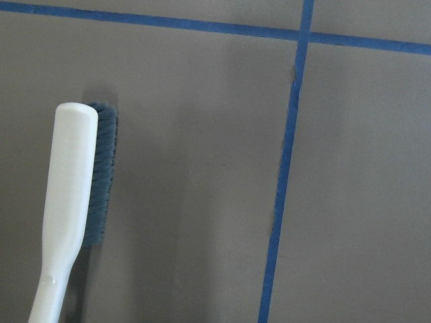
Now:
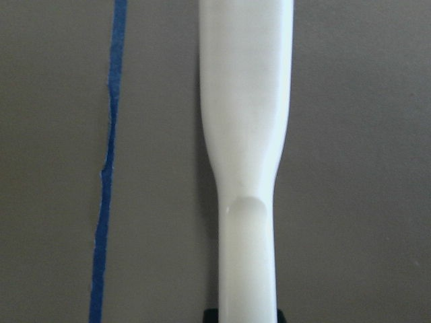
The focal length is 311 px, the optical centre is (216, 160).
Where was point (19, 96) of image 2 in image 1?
out of view
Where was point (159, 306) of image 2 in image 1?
out of view
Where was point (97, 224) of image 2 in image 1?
out of view
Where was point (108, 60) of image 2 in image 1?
out of view
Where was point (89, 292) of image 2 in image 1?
out of view
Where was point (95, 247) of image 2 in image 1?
out of view
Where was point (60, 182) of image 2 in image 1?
out of view
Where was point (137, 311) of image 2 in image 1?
out of view
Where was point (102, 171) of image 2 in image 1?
out of view
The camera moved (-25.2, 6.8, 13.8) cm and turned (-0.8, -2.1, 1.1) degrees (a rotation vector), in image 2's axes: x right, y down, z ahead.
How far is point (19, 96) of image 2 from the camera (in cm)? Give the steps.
Same point in image 1: out of view, so can't triangulate
Depth ≈ 23.9 cm
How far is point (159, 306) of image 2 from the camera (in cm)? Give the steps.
Same point in image 1: out of view, so can't triangulate
Depth ≈ 23.5 cm
